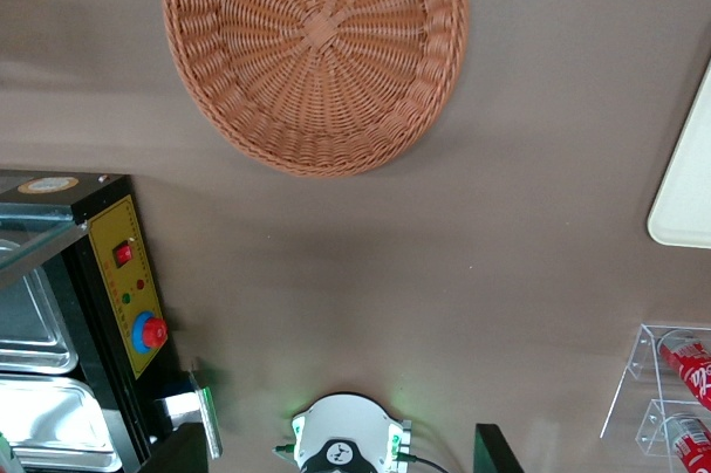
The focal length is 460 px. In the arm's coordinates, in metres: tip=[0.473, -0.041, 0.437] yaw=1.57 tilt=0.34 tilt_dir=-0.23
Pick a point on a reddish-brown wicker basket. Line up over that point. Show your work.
Reddish-brown wicker basket: at (314, 75)
Spot straight below the gripper: (394, 155)
Error right in the picture ≈ -0.088 m
Error up in the picture ≈ 0.090 m
Picture right, in the arm's axes = (cos(yaw), sin(yaw)) = (cos(1.57), sin(1.57)) = (0.001, 1.000)
Picture up, in the arm's axes = (-sin(yaw), cos(yaw)) = (-1.000, 0.001)
Move = error right · picture right + error up · picture up = -0.088 · (0.001, 1.000) + 0.090 · (-1.000, 0.001) = (-0.090, -0.088) m
Target = tip + move = (0.473, -0.041) + (-0.090, -0.088) = (0.383, -0.129) m
Length of the move = √((-0.090)² + (-0.088)²) = 0.126 m
Lined up already (within 0.02 m)? 0.126 ≥ 0.02, so no
